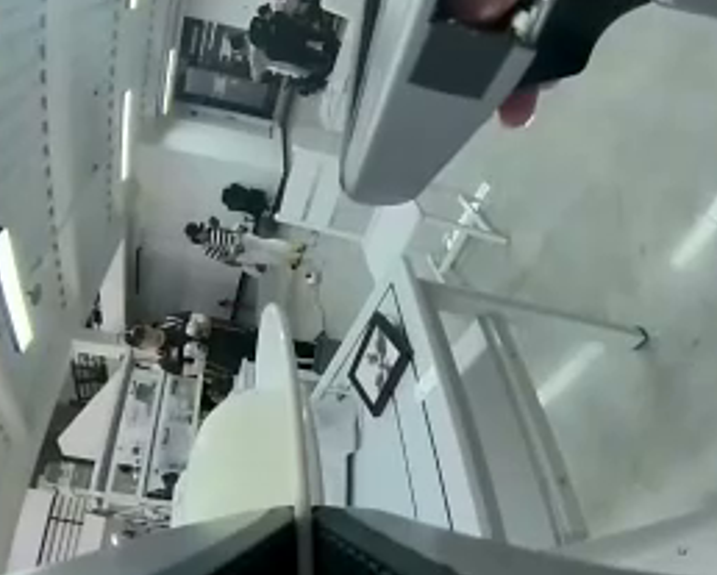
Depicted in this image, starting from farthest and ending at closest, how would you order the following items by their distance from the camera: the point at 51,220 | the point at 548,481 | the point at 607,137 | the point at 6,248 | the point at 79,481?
the point at 51,220, the point at 79,481, the point at 6,248, the point at 607,137, the point at 548,481

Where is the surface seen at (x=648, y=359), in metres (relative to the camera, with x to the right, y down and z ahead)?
(0.772, 0.181, 1.006)

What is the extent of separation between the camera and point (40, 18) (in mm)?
2389

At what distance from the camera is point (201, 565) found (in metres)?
0.066

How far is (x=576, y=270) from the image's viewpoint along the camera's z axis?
1.299 m

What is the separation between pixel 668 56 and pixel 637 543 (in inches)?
49.73

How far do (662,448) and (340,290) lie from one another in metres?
2.799

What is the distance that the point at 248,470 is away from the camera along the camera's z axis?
5.06 inches

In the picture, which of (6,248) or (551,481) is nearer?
(551,481)

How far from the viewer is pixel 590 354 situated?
118.9 centimetres

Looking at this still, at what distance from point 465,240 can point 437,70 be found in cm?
187.4

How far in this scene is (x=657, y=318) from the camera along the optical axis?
1007mm

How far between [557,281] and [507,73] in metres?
1.420

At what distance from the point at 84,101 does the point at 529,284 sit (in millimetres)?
4550

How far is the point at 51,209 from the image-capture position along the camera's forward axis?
3.471 m

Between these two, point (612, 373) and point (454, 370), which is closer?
point (454, 370)

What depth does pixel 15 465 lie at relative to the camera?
2.959 m

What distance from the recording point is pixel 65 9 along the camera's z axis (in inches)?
107.34

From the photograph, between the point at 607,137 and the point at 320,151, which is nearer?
the point at 607,137

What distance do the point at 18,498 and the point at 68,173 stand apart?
3.252m

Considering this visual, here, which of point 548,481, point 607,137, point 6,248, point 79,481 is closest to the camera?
point 548,481

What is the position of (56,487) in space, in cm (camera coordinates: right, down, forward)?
(-260.1, 174.7, 287.2)

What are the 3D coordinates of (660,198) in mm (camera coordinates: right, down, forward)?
(834, -250, 1045)
